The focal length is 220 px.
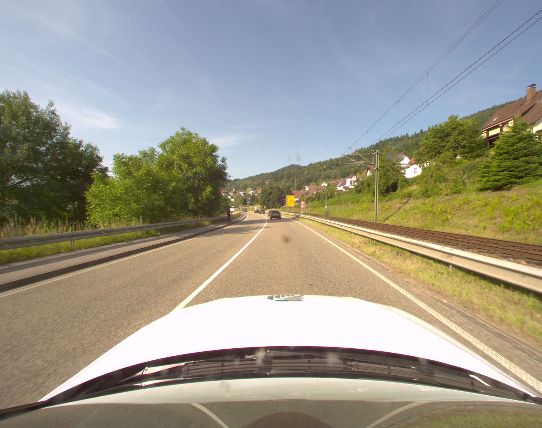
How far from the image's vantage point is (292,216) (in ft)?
126

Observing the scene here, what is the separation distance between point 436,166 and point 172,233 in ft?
76.9

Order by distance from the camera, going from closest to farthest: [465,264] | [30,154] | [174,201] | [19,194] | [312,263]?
[465,264]
[312,263]
[174,201]
[30,154]
[19,194]

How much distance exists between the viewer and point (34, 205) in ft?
63.3

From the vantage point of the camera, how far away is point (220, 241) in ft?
36.5

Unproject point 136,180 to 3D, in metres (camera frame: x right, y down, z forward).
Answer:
(-8.16, -2.04, 14.10)

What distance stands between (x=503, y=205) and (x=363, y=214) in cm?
2037

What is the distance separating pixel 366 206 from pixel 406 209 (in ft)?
45.2

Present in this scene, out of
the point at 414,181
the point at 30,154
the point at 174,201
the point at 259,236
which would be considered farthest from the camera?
the point at 414,181

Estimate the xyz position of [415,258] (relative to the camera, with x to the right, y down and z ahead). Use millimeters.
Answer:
(3483, 1065, 5223)

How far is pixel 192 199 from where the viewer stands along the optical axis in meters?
24.2

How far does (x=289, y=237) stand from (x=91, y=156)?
2843 centimetres

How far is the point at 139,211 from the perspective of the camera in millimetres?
14578

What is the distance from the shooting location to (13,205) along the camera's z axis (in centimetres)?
1812

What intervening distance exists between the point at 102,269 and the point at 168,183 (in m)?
10.4

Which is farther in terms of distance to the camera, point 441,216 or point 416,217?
point 416,217

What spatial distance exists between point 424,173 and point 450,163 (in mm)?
6816

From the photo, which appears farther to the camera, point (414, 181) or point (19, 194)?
point (414, 181)

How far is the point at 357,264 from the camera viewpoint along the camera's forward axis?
582cm

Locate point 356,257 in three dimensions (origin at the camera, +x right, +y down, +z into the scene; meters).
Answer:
(2.57, 1.28, 6.63)

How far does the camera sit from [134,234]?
464 inches

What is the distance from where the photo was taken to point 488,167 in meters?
15.9

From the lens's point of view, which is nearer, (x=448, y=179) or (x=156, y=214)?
(x=156, y=214)
